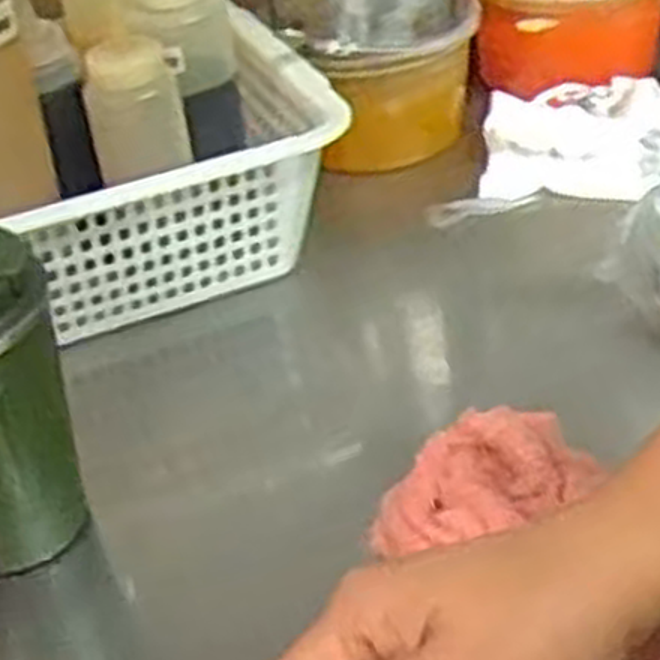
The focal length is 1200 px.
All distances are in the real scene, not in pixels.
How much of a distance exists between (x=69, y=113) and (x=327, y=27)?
6.97 inches

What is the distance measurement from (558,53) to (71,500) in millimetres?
509

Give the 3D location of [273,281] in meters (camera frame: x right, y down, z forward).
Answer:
(-0.033, -0.029, 0.707)

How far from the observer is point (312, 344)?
0.725 m

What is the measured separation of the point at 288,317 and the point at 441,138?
0.195 m

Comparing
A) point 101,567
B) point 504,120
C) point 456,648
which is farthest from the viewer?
point 504,120

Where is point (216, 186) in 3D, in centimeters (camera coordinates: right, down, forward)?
(-6.0, -7.6, 63.2)

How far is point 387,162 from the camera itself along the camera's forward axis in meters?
0.805

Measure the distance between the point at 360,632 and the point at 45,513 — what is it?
0.238 meters

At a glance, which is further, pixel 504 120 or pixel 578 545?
pixel 504 120

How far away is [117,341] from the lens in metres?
0.680

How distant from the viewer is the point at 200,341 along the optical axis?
688mm

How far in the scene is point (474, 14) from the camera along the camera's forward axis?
2.543 ft

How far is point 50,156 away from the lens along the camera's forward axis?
2.200 ft

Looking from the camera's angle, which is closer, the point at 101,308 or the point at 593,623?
the point at 593,623

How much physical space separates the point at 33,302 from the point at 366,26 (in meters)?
0.352

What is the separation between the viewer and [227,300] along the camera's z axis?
69.8 centimetres

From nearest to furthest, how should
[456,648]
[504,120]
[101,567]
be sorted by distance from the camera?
1. [456,648]
2. [101,567]
3. [504,120]

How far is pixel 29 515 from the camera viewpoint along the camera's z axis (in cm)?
52.2

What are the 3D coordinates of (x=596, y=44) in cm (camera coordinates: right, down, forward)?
(19.0, -20.4, 86.8)

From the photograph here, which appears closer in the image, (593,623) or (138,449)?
(593,623)

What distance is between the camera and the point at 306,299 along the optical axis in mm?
711

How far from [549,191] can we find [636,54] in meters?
0.190
